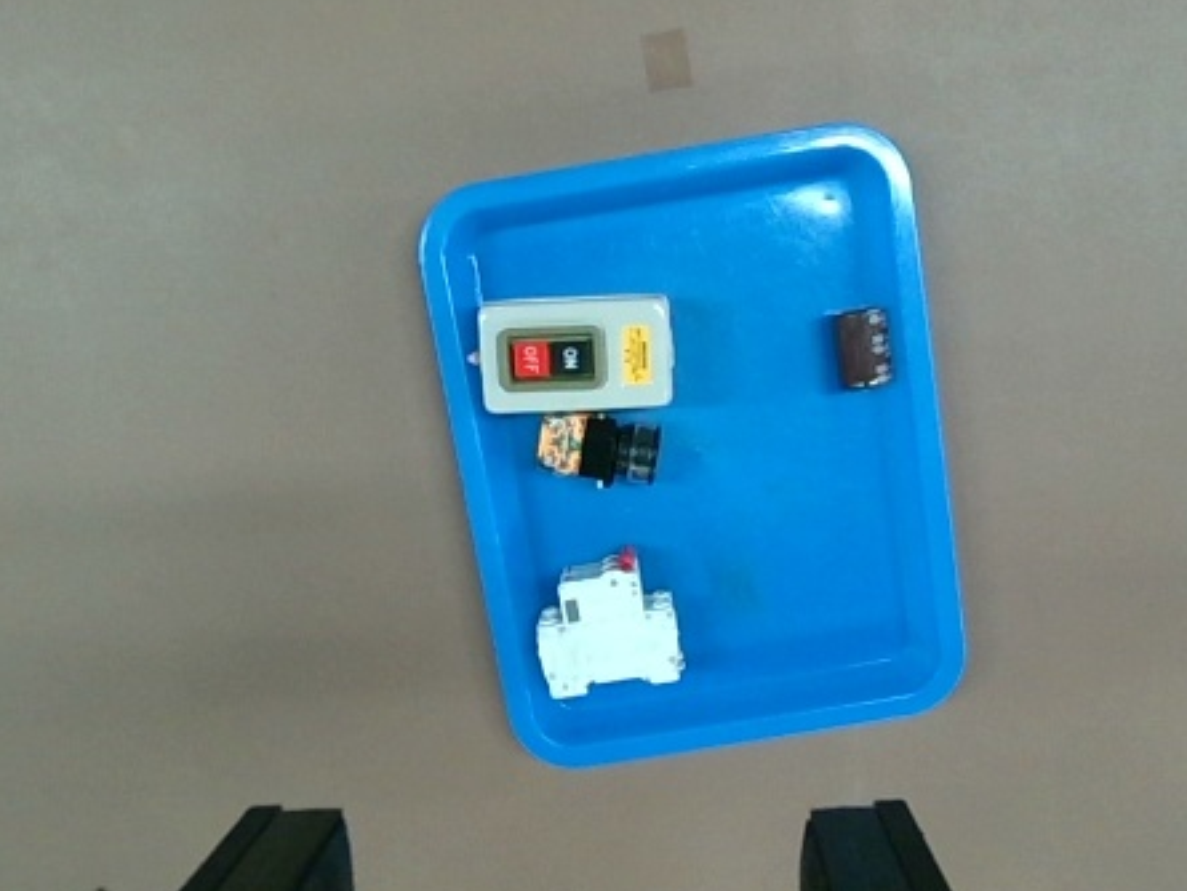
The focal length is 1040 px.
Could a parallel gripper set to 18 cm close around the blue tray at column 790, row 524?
No
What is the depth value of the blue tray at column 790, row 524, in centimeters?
60.8 cm
